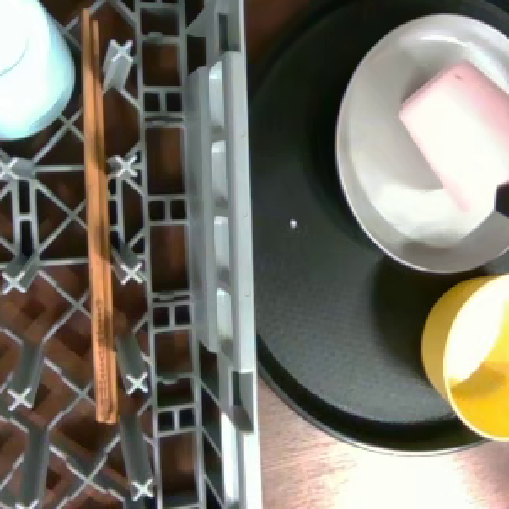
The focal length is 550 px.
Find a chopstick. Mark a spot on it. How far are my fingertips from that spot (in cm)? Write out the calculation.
Where the fingertips would meet: pixel (250, 400), depth ≈ 9.5 cm
Chopstick: pixel (98, 246), depth ≈ 31.9 cm
Ahead = object depth - fingertip depth = 31.9 - 9.5 = 22.4 cm
Right of the fingertips ≈ -9.0 cm
Down from the fingertips ≈ -1.0 cm
Distance = √(ahead² + right² + down²) = √(22.4² + (-9.0)² + (-1.0)²) = 24.2 cm
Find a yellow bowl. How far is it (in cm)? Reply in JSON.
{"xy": [503, 326], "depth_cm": 43.7}
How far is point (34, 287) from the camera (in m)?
0.333
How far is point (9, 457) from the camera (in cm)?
33.4
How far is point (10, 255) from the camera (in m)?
0.325
